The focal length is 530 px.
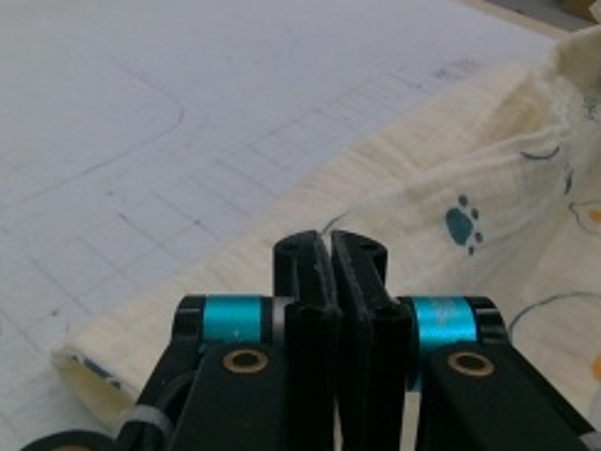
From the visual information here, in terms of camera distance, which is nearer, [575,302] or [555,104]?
[575,302]

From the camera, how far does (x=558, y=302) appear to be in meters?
0.22

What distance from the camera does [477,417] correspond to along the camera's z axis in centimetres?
6.1

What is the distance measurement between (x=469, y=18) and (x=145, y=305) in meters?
0.41

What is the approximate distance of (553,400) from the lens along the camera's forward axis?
0.07 metres

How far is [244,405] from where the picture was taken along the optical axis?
0.202 feet

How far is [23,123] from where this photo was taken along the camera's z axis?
0.804 feet

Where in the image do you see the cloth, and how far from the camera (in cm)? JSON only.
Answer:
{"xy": [489, 204], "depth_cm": 21.0}

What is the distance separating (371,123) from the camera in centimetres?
30.1

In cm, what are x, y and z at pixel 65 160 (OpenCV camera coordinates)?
(-10.4, -2.9, 23.1)

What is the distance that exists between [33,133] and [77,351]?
0.434 feet

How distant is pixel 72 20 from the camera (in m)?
0.34

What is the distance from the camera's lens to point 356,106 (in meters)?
0.31

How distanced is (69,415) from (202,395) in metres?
0.10

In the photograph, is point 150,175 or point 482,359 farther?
point 150,175

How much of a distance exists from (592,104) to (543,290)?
4.65 inches

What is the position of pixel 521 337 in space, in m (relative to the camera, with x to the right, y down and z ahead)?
(0.082, 0.042, 0.200)
